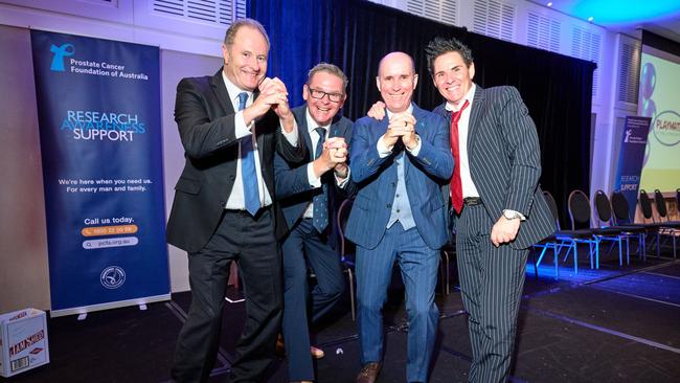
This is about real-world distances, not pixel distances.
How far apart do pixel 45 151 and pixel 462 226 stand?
3308 mm

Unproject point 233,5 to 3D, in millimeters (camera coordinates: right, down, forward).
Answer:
(-1133, -1981, 4371)

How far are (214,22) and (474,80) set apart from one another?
12.8 ft

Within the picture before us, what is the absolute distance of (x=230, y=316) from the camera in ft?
11.6

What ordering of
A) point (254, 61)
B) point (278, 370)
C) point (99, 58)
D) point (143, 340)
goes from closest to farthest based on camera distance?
point (254, 61) < point (278, 370) < point (143, 340) < point (99, 58)

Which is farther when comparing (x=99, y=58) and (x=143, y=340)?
(x=99, y=58)

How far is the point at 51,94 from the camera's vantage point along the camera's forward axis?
11.0 ft

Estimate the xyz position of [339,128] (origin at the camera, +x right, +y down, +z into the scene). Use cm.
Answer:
(0, -38, 246)

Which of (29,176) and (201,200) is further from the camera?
(29,176)

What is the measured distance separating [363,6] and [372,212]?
3.64m

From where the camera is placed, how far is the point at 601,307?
4.02m

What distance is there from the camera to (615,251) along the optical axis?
7129mm

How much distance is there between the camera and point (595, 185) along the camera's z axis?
27.8 feet

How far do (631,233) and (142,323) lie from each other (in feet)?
21.7

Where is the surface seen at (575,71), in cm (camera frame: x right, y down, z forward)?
(434, -221, 754)

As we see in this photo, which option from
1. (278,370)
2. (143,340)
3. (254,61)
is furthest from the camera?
(143,340)

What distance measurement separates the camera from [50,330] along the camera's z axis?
3217mm

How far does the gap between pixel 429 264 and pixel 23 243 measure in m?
3.49

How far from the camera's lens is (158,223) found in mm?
3840

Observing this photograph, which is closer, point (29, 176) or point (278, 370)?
point (278, 370)

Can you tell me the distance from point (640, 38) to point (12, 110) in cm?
1057

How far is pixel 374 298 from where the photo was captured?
2.21m

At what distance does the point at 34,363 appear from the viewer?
2.54 meters
